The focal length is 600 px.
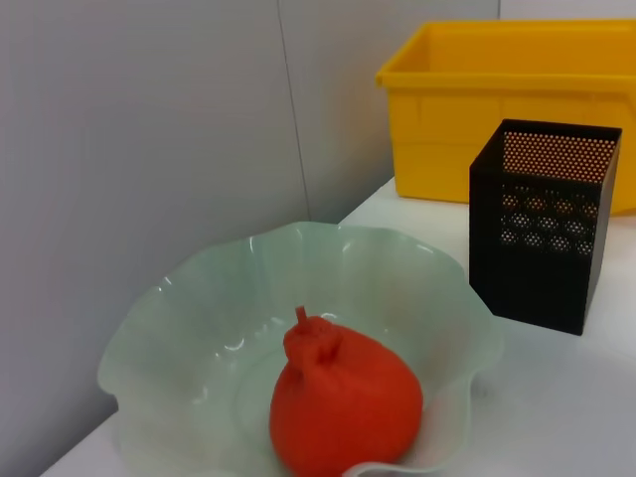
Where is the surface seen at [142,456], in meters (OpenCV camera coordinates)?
(-0.078, 0.101, 0.285)

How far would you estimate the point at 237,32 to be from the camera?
42.6 cm

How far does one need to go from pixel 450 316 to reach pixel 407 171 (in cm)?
20.0

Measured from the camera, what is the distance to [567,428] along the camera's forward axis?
0.323 m

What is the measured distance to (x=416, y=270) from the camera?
38.0 cm

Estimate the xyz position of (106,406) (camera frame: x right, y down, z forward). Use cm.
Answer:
(-13.7, 11.2, 41.0)

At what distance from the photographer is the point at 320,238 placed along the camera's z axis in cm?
41.6

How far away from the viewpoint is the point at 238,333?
403 millimetres

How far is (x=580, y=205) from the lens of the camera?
1.081ft

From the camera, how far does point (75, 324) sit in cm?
37.7

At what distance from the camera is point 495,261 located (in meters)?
0.377

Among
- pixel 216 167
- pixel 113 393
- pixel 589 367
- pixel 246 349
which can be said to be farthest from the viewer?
pixel 216 167

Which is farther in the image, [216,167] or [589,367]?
[216,167]

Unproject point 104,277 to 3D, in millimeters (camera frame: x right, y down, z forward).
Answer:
(-131, 24, 387)

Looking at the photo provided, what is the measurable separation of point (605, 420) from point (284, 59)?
331 mm

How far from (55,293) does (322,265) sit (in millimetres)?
168

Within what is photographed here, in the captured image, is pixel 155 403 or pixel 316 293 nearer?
pixel 155 403

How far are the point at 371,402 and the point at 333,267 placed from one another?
5.50 inches

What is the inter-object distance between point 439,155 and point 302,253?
0.158 metres

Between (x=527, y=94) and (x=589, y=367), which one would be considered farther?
(x=527, y=94)

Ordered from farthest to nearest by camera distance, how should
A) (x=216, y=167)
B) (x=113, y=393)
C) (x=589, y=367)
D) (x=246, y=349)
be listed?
(x=216, y=167)
(x=246, y=349)
(x=589, y=367)
(x=113, y=393)

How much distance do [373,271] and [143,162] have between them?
165 mm

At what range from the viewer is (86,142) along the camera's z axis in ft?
1.164
